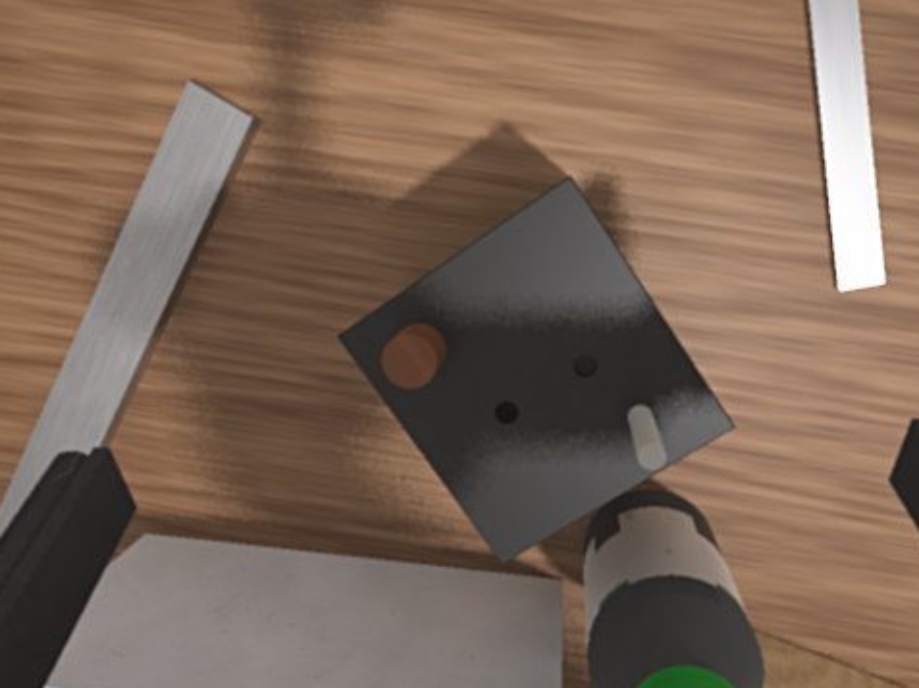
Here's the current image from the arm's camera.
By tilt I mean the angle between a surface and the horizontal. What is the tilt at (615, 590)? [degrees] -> 90
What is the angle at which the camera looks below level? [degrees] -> 75
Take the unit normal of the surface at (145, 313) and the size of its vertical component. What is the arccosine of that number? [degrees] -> 0
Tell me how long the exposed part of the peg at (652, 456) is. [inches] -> 1
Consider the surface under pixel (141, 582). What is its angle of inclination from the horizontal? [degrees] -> 90
